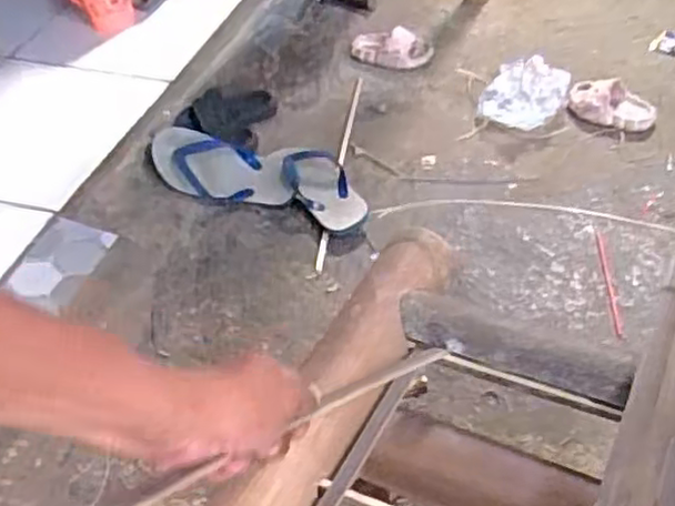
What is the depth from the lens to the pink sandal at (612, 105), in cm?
144.4
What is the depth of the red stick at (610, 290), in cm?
119.0
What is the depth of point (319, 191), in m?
1.32
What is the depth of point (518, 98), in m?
1.43
